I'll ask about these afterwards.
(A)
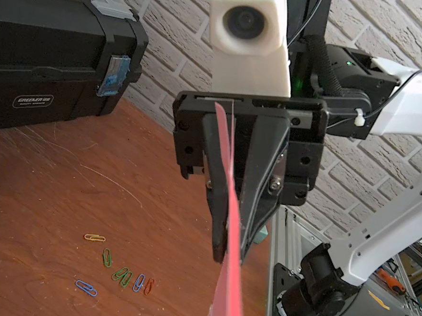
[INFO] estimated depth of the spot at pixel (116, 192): 52.0 centimetres.
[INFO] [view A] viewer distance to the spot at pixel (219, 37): 18.9 centimetres.
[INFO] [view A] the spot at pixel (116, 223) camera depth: 47.8 centimetres.
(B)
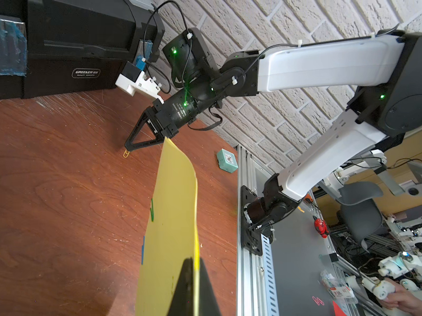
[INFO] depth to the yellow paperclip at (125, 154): 36.1 centimetres.
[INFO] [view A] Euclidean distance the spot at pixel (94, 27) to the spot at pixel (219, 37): 34.9 centimetres.
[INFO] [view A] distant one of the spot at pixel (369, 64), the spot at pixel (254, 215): The spot at pixel (369, 64).
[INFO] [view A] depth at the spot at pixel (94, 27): 47.6 centimetres.
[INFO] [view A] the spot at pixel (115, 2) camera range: 55.5 centimetres.
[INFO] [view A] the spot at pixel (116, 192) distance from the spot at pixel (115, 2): 29.4 centimetres.
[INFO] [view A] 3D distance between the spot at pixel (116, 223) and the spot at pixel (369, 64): 38.1 centimetres.
